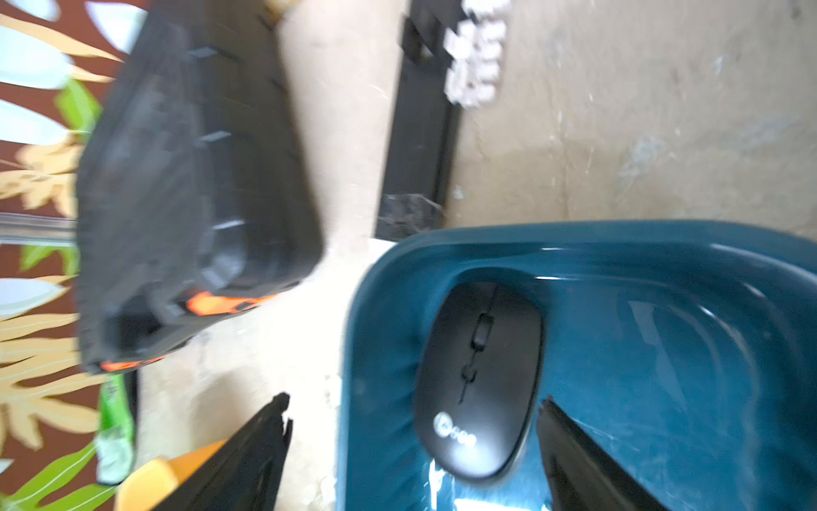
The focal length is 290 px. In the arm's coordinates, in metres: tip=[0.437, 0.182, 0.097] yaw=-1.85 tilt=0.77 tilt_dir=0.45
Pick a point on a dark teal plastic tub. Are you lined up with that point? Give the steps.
Dark teal plastic tub: pixel (679, 307)
Where the gripper would land if lowered straight down: (466, 375)
Gap right in the picture ~ 0.083 m
Gap up in the picture ~ 0.033 m
Picture right, in the arm's axes = (cos(yaw), sin(yaw)) = (cos(-1.85), sin(-1.85)) = (-0.276, -0.961)
Picture up, in the arm's axes = (-sin(yaw), cos(yaw)) = (0.961, -0.276)
Move = gap right * picture right + gap up * picture up = 0.083 * (-0.276, -0.961) + 0.033 * (0.961, -0.276) = (0.009, -0.089) m
Goal = tip + move = (0.437, 0.182) + (0.009, -0.089) = (0.446, 0.093) m
Distance to move = sqrt(0.009**2 + (-0.089)**2) = 0.089 m
Lined up (within 0.02 m)? 0.089 >= 0.02, so no
